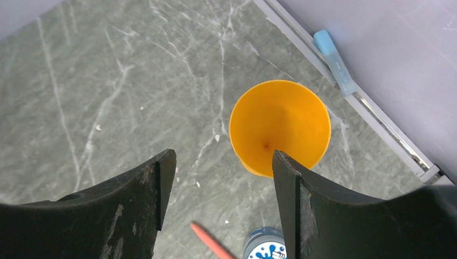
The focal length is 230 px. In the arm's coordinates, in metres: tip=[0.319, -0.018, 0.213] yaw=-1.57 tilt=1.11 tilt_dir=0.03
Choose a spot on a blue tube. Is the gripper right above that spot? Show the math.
Blue tube: pixel (334, 62)
Going straight down, the gripper lands at: (238, 174)
Offset right in the picture ≈ 0.157 m
Offset up in the picture ≈ 0.177 m
Picture right, in the arm's axes = (cos(yaw), sin(yaw)) = (cos(-1.57), sin(-1.57)) = (0.001, -1.000)
Picture up, in the arm's axes = (-sin(yaw), cos(yaw)) = (1.000, 0.001)
Move = offset right × picture right + offset up × picture up = 0.157 × (0.001, -1.000) + 0.177 × (1.000, 0.001) = (0.177, -0.157) m
New position = tip + move = (0.319, -0.018) + (0.177, -0.157) = (0.496, -0.175) m
Distance to move = √(0.177² + (-0.157)²) = 0.237 m
Lined up (within 0.02 m)? 0.237 ≥ 0.02, so no
